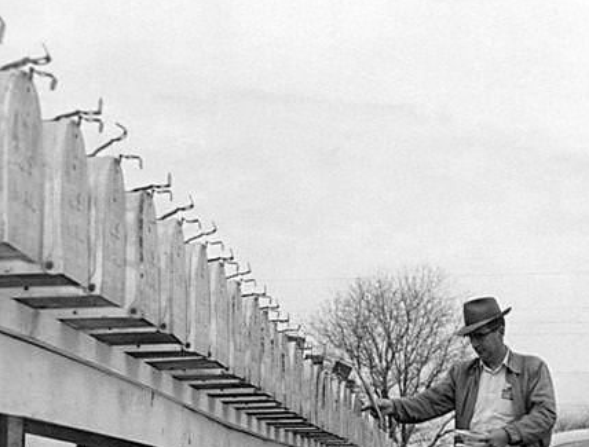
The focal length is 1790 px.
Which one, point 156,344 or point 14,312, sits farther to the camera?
point 156,344

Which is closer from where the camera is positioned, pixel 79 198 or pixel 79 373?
pixel 79 198

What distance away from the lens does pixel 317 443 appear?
46.1ft

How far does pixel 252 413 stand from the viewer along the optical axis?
1012cm

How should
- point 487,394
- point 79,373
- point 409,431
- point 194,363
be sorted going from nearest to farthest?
point 79,373 → point 194,363 → point 487,394 → point 409,431

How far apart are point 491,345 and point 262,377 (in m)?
1.10

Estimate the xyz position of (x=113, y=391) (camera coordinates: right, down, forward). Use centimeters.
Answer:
(-64, 60, 638)

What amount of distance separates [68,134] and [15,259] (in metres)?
0.54

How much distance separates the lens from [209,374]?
25.0ft

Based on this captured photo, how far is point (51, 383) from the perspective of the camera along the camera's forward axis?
17.8ft

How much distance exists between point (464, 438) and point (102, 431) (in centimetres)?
261

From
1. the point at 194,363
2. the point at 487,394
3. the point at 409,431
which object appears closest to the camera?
the point at 194,363

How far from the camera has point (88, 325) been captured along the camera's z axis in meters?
5.55

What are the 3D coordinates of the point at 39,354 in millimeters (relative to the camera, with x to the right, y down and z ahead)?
(-754, 387, 5283)

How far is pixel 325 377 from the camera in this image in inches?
485

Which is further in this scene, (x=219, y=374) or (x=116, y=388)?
(x=219, y=374)

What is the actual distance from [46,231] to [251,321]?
12.7 feet

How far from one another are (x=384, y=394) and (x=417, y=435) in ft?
7.62

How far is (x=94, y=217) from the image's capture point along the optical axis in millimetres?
5024

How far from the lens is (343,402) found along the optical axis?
13.7 meters

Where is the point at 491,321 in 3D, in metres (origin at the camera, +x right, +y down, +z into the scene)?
(0.92, 0.45, 8.44)

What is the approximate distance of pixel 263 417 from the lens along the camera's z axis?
10.5 meters

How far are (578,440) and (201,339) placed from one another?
14.6 meters
